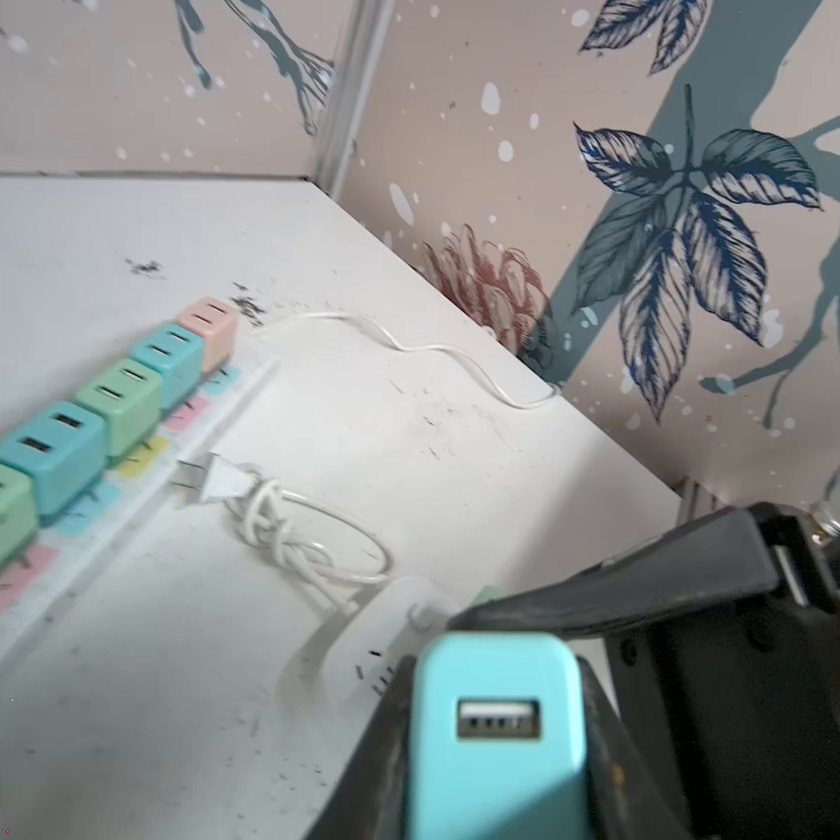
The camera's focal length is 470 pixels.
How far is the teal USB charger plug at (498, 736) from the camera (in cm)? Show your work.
Actual span: about 2.6 cm
Edges: (409, 736), (585, 736)
Span in the image = 585 - 409 = 176 px
Distance from the camera = focal length * actual span / span in the image = 470 * 2.6 / 176 = 6.9 cm
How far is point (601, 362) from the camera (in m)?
0.679
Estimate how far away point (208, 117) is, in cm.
59.8
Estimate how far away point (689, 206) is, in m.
0.551
